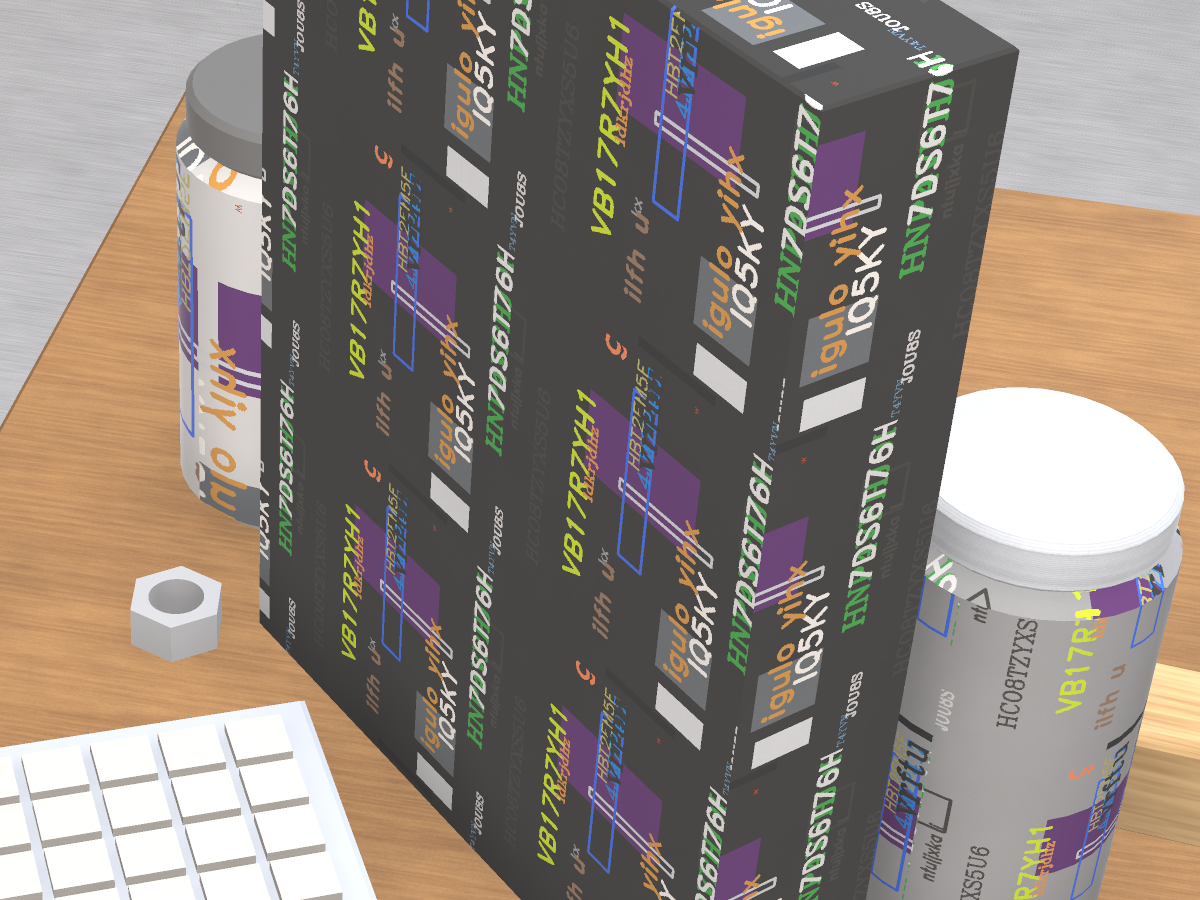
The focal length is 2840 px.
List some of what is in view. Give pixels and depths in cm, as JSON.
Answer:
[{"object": "jar", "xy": [1029, 651], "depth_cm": 69.9}]

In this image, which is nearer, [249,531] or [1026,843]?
[1026,843]

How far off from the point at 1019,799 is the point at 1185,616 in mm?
195

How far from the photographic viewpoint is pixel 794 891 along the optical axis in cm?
71.4

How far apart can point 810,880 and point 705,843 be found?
4.1 cm

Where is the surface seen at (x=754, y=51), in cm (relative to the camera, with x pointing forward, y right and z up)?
(58.1, 3.2, 8.2)

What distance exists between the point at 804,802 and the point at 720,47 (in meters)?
0.20

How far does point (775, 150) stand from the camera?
581 mm

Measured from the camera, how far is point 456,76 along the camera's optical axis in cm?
67.4

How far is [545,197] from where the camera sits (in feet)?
2.16

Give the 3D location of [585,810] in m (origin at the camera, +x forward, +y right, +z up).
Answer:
(0.732, -0.004, -0.093)

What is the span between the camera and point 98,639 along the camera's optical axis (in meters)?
0.85

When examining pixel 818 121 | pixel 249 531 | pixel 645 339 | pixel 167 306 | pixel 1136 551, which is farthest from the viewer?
pixel 167 306

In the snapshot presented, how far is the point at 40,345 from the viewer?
7.065 ft

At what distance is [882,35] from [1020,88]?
6.739ft

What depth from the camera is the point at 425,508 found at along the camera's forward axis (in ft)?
2.47

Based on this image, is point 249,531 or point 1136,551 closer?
point 1136,551

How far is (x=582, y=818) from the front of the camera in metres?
0.73
